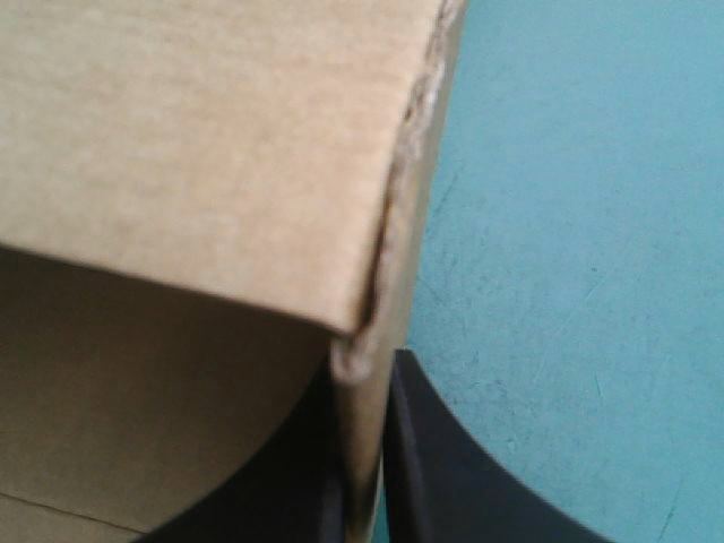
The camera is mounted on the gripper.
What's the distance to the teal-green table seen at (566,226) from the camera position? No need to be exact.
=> 28cm
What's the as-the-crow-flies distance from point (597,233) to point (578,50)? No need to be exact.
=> 11cm
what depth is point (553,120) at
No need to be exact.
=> 31cm
